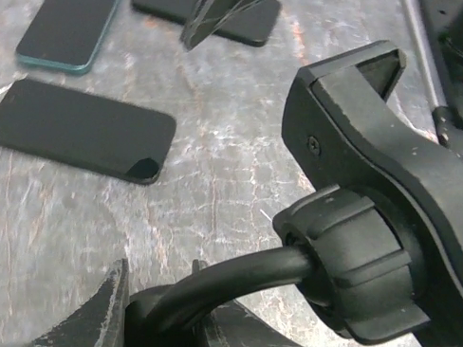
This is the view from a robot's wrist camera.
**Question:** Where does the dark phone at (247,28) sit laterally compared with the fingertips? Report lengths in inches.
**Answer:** right: 3.0

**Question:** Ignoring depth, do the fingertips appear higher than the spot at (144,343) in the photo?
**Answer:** yes

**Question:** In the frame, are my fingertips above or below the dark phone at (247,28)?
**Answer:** below

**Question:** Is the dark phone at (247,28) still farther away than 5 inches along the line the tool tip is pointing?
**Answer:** yes

